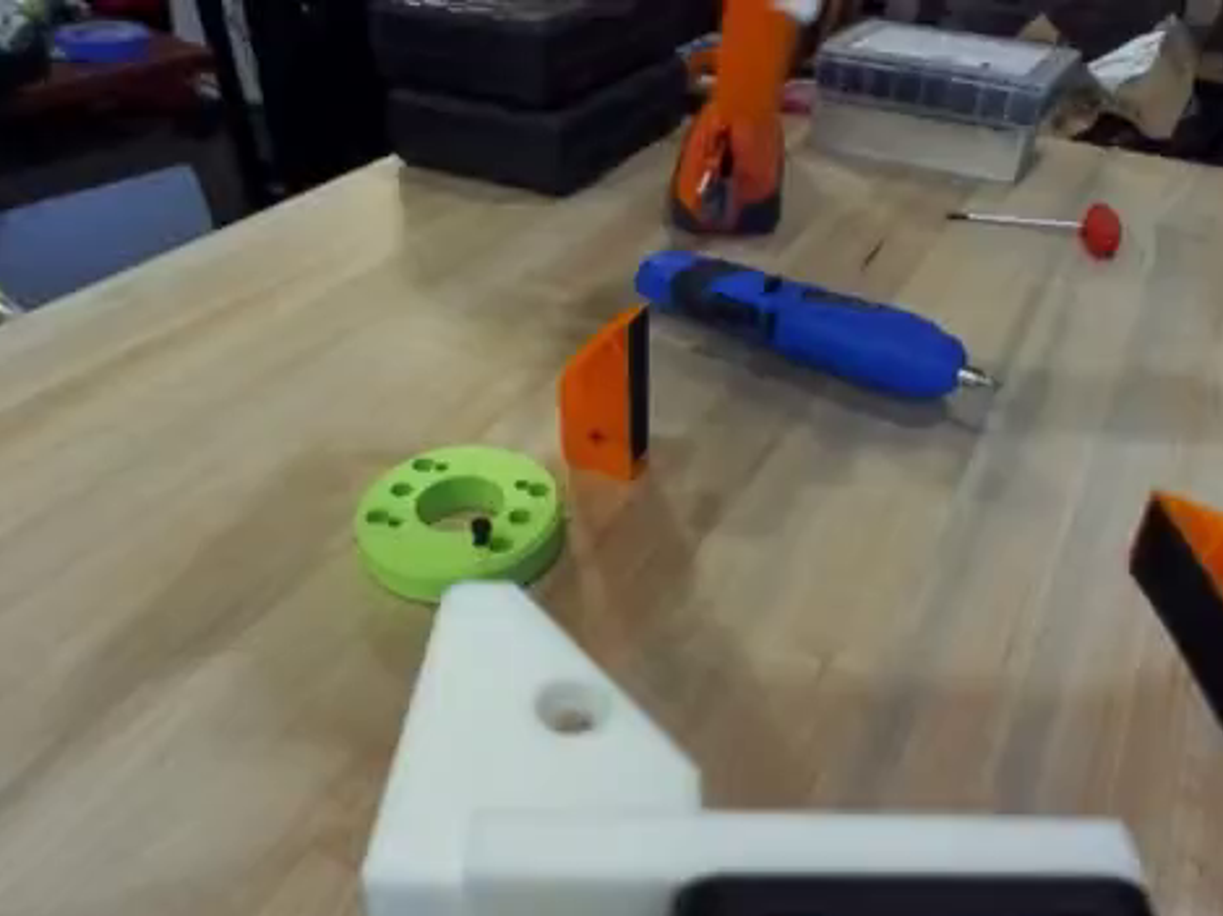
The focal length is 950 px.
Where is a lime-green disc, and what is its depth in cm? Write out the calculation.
Position in the image: (431, 546)
Endpoints: (359, 543), (560, 498)
Span in pixels = √((560 − 359)² + (543 − 498)²) = 206 px
True span ≈ 8.6 cm
Distance from the camera = focal length × true span / span in pixels = 950 × 8.6 / 206 = 39.7 cm
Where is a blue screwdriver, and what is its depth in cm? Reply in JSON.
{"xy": [872, 343], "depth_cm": 50.8}
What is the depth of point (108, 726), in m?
0.342
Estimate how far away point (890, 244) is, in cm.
69.5
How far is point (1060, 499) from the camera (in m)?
0.463
